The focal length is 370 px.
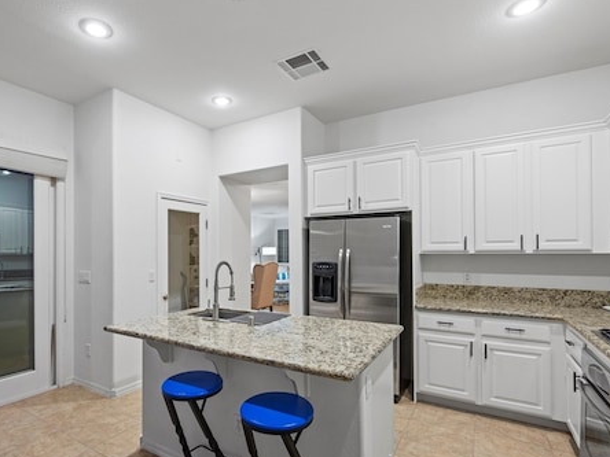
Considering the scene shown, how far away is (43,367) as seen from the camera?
321 cm

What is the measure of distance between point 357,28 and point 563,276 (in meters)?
2.73

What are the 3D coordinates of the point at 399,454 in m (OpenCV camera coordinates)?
(0.61, 1.52, 2.50)

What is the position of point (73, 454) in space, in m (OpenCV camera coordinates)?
(-1.55, 1.52, 2.20)

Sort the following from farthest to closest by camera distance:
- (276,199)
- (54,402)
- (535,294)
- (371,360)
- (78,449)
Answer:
(276,199) → (535,294) → (54,402) → (78,449) → (371,360)

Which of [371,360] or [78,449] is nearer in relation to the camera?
[371,360]

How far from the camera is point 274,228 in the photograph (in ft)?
40.7

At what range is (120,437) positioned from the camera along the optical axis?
247cm

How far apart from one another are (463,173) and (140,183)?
3.09m

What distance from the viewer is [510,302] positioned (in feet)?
11.7

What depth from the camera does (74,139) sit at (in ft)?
11.8

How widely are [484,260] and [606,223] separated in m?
0.92

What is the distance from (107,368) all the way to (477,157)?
3.91m

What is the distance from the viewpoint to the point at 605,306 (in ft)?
10.7

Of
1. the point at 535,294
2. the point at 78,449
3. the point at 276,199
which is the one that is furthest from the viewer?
the point at 276,199

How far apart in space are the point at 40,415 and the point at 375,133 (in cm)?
428

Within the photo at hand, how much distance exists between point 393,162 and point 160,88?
2.33 meters

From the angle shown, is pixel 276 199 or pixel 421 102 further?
pixel 276 199

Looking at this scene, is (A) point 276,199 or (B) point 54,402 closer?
(B) point 54,402

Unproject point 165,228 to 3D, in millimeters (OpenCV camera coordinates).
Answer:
(-1541, 2, 3828)

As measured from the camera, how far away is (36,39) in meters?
2.47

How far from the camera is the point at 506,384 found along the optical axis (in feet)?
10.0

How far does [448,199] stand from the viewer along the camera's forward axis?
3.61 m
